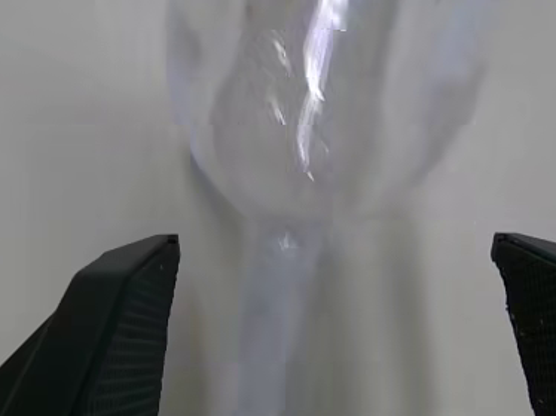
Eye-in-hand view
[INFO] the surface at [189, 202] range from camera: 143 mm.
[INFO] the surface at [98, 339] z-depth: 66 mm.
[INFO] 3D distance between the surface at [51, 367] and the surface at [101, 401]: 7 mm.
[INFO] measured depth of the surface at [51, 367]: 63 mm.
